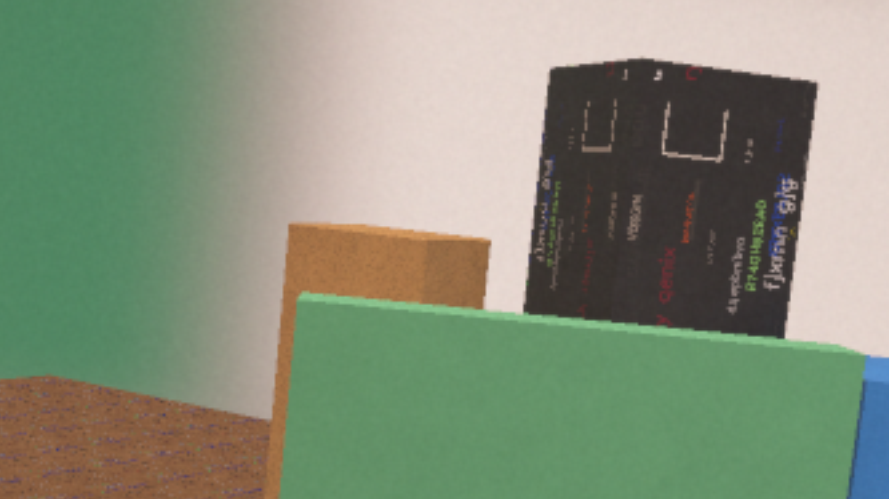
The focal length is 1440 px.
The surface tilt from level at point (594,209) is 90 deg.
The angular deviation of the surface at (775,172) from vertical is 0 deg.
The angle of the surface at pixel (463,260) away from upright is 0 deg.
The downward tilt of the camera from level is 2 deg.
